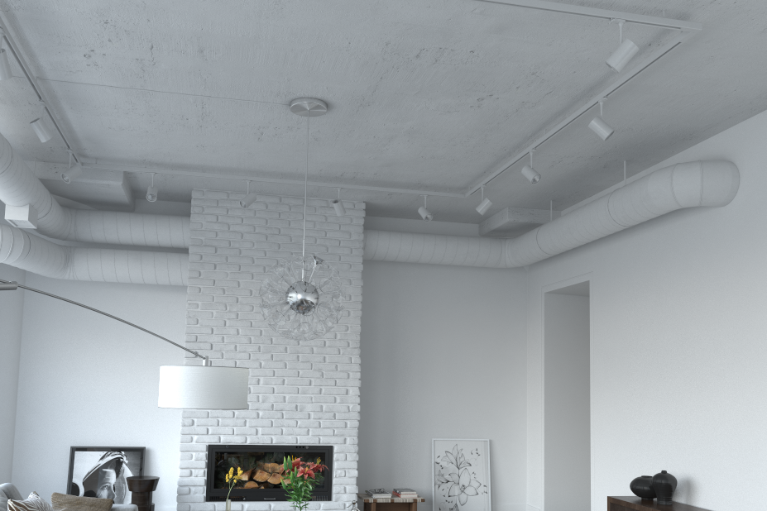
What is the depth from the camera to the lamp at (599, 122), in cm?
439.0
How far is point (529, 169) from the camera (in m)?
5.30
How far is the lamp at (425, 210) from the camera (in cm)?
661.5
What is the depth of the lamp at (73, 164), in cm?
562.8
